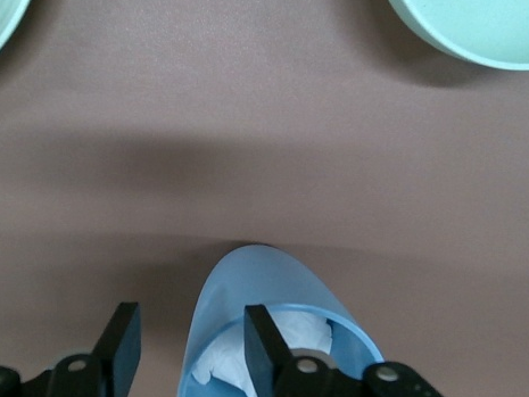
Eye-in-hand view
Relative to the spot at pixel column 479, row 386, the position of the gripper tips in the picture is higher.
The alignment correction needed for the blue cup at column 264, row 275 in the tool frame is 30 millimetres to the right and 8 millimetres up.
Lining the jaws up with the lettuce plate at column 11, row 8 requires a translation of 89 millimetres to the left and 130 millimetres up.
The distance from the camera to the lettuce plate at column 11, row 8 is 209 millimetres.
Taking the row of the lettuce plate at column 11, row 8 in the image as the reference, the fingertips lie below it.
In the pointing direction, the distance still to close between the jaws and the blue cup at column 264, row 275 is 34 millimetres.
